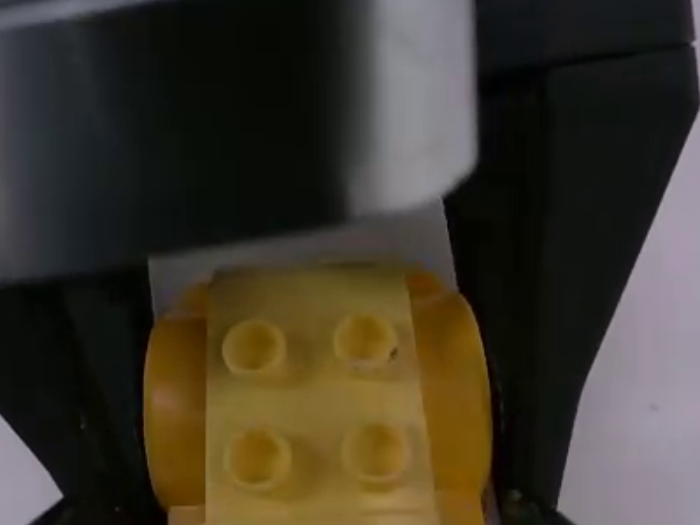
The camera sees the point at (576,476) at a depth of 13.2 centimeters.
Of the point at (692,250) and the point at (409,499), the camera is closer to the point at (409,499).
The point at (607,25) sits 8.2 centimeters from the camera.
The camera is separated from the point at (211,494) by 9.4 centimeters.
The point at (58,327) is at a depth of 9.3 centimeters.
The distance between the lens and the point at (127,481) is 10.6 centimeters.
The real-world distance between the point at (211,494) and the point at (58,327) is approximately 3.2 centimeters.
